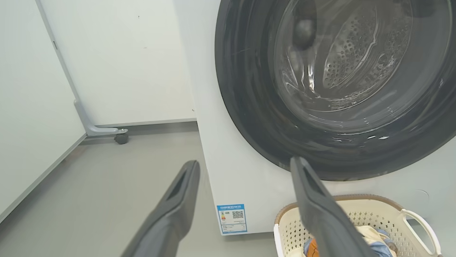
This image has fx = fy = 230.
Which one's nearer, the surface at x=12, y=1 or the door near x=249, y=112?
The door near x=249, y=112 is in front.
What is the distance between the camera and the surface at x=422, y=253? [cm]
The camera is 41.1 cm from the surface at x=422, y=253.
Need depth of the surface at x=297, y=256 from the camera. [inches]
Maybe 21.6 in.
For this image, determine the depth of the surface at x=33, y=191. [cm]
Somewhere near 89.2 cm.
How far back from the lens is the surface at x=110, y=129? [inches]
The surface at x=110, y=129 sits about 46.5 in away.
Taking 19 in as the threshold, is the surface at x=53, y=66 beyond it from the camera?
Yes.
